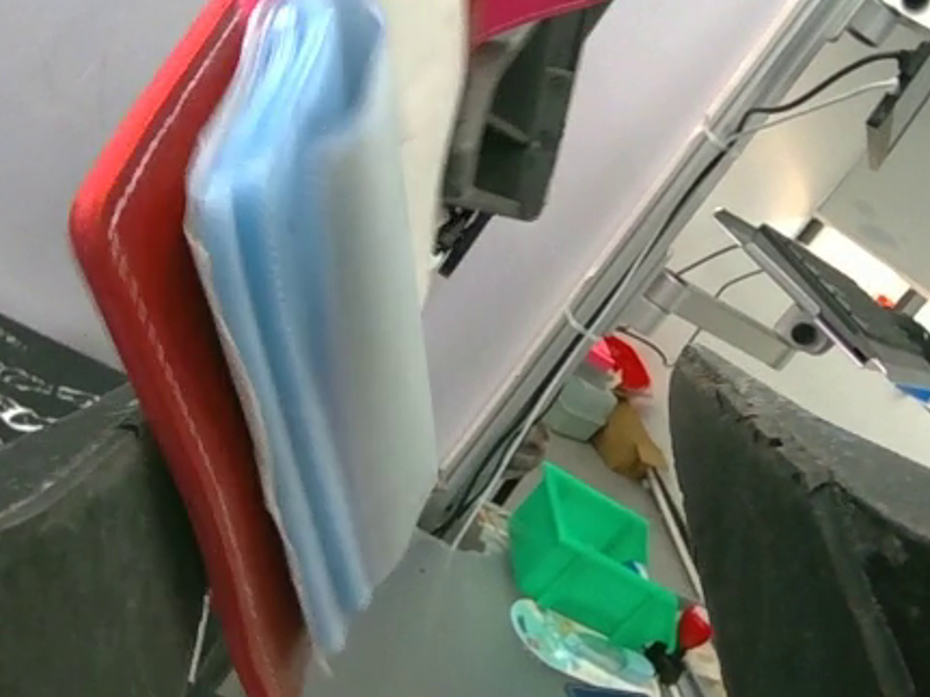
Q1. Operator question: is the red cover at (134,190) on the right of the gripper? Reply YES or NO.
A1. NO

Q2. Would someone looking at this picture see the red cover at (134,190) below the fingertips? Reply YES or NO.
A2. NO

